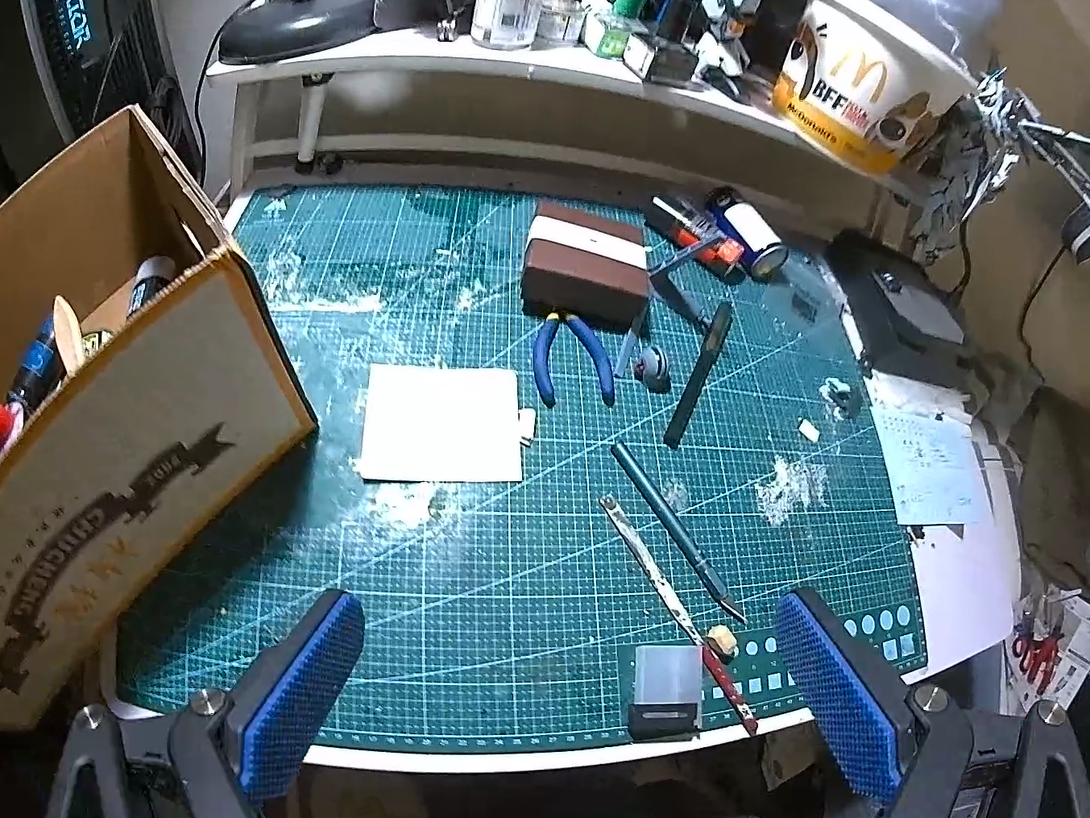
Which side of the white card at (441, 424), left or right in the camera view, faces away from the dark hobby knife at (677, 528)?
A: right
B: left
B: left
Would moving the white card at (441, 424) leftward in the camera view bring it horizontally closer to the dark hobby knife at (677, 528)?
A: no
B: yes
A: no
